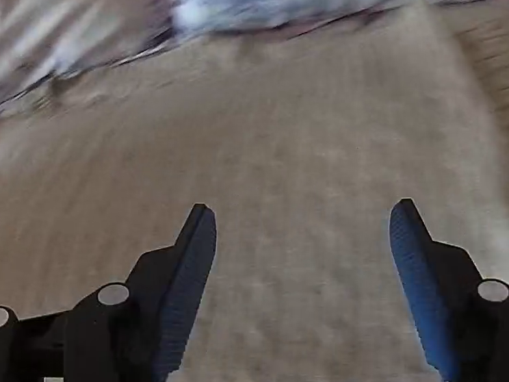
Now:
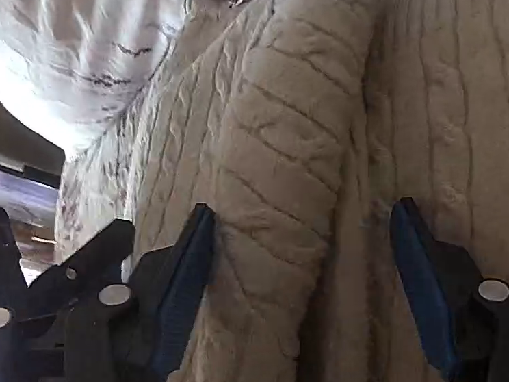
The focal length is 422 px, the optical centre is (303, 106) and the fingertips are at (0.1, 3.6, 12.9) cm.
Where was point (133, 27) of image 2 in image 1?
[33, 40]
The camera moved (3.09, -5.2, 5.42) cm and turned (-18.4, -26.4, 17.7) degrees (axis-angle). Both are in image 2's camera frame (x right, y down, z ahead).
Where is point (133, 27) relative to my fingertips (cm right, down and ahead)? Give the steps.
In image 1: (33, 40)
Lens distortion: too large to triangulate
Estimated depth ~ 31.2 cm
Right of the camera ~ -13.5 cm
Down from the camera ~ -6.3 cm
From the fingertips = (right, down, depth) - fingertips = (-13.5, -6.3, 31.2) - (0.1, 3.6, 12.9) = (-13.6, -9.9, 18.3) cm
Between the fingers? no
